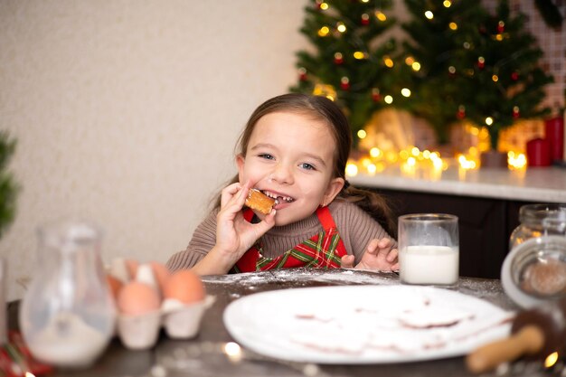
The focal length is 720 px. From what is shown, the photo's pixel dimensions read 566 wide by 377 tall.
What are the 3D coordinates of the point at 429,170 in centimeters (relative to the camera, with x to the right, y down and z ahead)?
(57, -7, 278)

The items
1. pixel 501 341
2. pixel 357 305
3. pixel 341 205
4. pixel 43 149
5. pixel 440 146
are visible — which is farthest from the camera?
pixel 440 146

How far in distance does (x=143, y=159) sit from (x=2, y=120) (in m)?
0.57

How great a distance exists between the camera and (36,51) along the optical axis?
2311 mm

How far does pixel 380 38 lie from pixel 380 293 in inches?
99.6

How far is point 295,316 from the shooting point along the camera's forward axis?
3.04 ft

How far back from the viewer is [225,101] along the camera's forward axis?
292cm

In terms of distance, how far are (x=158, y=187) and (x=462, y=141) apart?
1.49m

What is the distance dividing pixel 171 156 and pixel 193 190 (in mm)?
175

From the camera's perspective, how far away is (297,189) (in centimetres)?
154

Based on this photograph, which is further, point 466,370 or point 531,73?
point 531,73

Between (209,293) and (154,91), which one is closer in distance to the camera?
(209,293)

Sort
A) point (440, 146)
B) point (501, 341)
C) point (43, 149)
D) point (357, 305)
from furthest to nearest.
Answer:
point (440, 146), point (43, 149), point (357, 305), point (501, 341)

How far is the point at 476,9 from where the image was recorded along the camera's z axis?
2.73m

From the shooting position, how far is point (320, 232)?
5.35 feet

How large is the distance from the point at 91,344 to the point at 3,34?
1.74 metres

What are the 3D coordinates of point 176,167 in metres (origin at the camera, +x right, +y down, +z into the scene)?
(-0.41, -0.08, 2.79)

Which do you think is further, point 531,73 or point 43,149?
point 531,73

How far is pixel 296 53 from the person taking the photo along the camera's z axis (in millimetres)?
2975

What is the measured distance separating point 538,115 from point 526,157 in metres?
0.18

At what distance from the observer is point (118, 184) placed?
259 centimetres

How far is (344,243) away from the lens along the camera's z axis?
166 cm

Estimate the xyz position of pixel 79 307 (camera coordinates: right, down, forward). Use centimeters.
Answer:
(-21, 12, 74)
